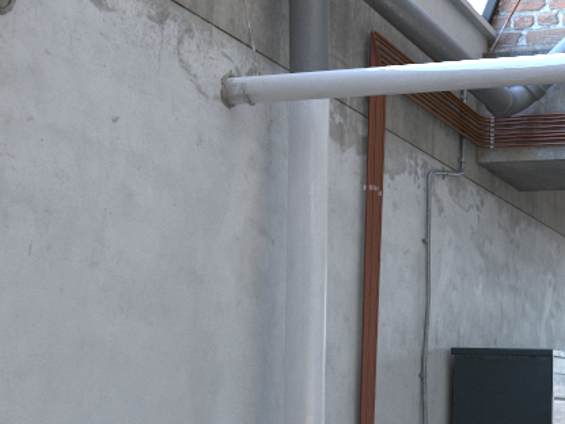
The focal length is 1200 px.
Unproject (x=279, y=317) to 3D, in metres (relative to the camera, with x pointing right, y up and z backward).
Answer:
(-0.01, -0.41, -4.64)

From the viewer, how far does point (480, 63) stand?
3903 mm

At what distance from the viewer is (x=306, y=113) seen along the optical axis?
4403 mm

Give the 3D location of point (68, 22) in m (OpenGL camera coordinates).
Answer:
(-0.59, 0.53, -3.46)

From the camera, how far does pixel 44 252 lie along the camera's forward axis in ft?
10.9

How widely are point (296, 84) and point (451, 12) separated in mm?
2769

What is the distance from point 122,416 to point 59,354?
1.24ft

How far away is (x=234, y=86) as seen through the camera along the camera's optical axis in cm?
427

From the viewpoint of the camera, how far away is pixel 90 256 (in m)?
3.51

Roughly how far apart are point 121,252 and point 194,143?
1.92 ft

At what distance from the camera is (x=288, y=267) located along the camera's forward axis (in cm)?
436

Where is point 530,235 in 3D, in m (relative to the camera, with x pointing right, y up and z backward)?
(1.75, -0.17, -8.43)

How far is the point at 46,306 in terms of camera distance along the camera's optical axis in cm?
332

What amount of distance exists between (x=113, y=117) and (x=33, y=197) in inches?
18.4

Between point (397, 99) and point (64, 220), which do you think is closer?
point (64, 220)

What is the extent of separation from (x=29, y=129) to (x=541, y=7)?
4.68m

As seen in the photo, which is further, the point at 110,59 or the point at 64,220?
the point at 110,59

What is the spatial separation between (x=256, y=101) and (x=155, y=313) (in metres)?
0.89

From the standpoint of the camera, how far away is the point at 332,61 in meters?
5.19

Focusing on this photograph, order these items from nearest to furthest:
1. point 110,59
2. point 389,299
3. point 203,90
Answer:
point 110,59
point 203,90
point 389,299

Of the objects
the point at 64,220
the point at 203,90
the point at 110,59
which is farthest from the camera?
the point at 203,90

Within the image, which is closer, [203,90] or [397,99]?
[203,90]

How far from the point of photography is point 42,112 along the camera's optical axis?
3.34 meters
